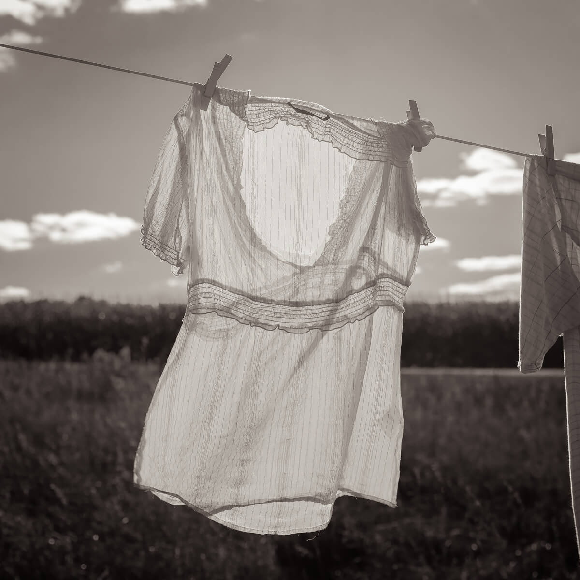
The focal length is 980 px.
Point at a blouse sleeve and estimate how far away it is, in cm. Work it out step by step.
Location: (170, 199)
Opposite edges: (172, 272), (188, 99)
Apparent size = sqrt((188 - 172)**2 + (272 - 99)**2) = 174 px
Actual size ~ 24.4 cm
Depth = focal length * actual size / apparent size = 980 * 24.4 / 174 = 137.4 cm
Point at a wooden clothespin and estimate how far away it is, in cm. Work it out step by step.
Location: (213, 81)
Opposite edges: (200, 108), (226, 54)
Apparent size = sqrt((226 - 200)**2 + (108 - 54)**2) = 60 px
Actual size ~ 8.4 cm
Depth = focal length * actual size / apparent size = 980 * 8.4 / 60 = 137.2 cm
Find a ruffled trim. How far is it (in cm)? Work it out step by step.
Location: (297, 310)
Opposite edges: (185, 308), (401, 305)
Apparent size = sqrt((401 - 185)**2 + (308 - 305)**2) = 216 px
Actual size ~ 31.2 cm
Depth = focal length * actual size / apparent size = 980 * 31.2 / 216 = 141.6 cm
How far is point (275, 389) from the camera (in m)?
1.426
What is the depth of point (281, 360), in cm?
142.7
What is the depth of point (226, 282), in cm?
139.8
